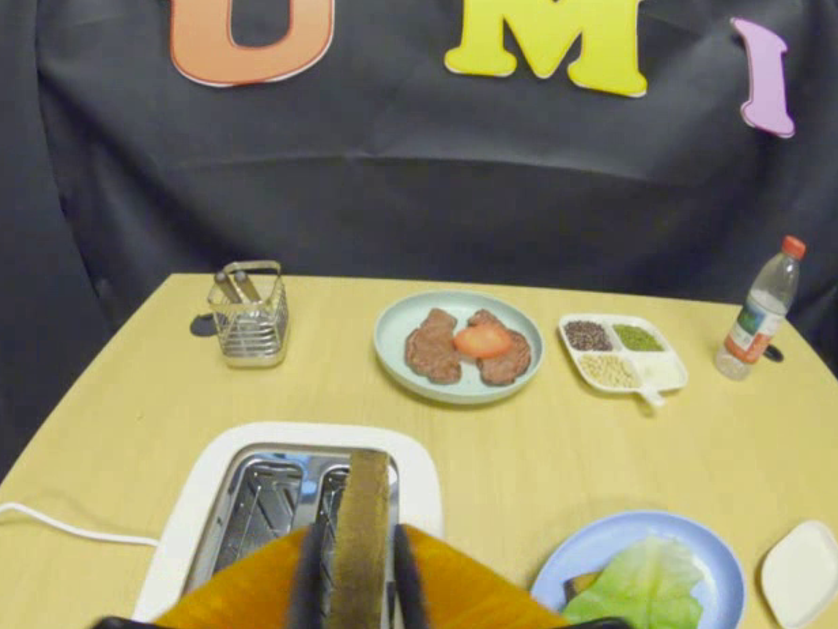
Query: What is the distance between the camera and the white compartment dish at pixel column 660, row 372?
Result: 476 millimeters.
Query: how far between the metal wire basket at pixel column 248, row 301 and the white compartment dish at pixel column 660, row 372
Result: 518 millimeters.
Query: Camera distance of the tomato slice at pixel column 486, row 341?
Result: 516 millimeters.
